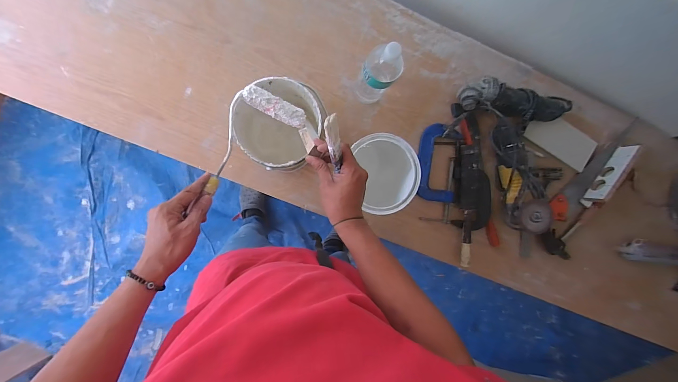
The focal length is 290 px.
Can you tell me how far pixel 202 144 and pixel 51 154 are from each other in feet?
3.432

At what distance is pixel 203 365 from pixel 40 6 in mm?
967

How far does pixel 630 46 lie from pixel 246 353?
1.145 metres

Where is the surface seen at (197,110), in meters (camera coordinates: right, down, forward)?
(-0.361, -0.206, 0.752)

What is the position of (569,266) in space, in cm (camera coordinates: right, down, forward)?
(69.7, 22.9, 89.0)

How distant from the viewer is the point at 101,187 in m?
1.309

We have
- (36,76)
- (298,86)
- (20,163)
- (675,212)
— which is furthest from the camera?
(20,163)

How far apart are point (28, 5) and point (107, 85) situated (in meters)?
0.252

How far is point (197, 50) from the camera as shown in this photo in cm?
74.1

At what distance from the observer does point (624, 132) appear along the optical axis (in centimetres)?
83.2

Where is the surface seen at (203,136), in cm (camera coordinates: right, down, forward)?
(-34.9, -14.0, 75.7)

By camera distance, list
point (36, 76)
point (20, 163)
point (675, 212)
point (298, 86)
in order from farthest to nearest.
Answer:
1. point (20, 163)
2. point (675, 212)
3. point (36, 76)
4. point (298, 86)

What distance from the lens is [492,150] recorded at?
2.655 feet

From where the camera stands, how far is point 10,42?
0.702 m

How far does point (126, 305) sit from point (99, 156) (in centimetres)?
127.6

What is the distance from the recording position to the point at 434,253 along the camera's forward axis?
0.835 m

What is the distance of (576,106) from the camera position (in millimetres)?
870

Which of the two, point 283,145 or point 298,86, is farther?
point 283,145

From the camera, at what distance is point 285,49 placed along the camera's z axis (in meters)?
0.769

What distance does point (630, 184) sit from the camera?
2.790ft

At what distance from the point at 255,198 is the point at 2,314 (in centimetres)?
120.2

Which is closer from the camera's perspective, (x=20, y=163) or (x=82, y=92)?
(x=82, y=92)

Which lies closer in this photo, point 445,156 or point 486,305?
point 445,156
